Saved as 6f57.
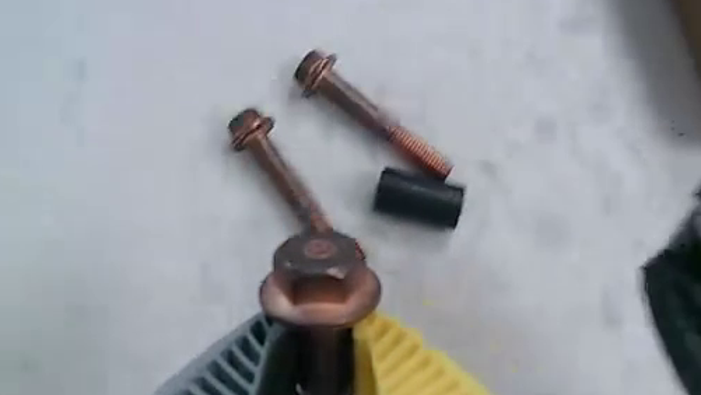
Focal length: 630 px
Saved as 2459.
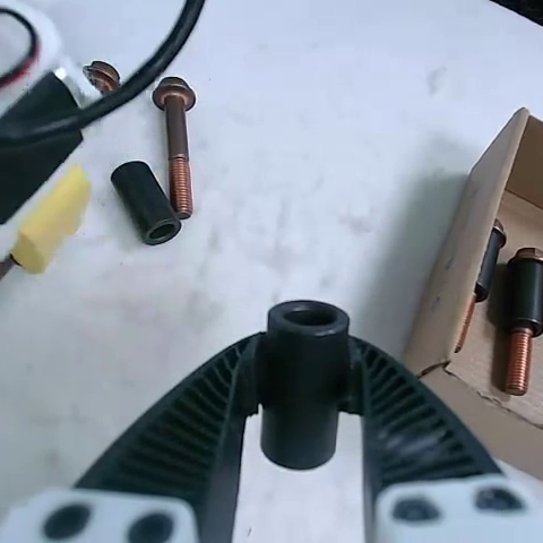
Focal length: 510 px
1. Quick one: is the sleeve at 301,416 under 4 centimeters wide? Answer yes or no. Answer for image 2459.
Yes.
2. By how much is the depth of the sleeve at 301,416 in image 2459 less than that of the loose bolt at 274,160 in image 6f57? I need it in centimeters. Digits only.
13.0
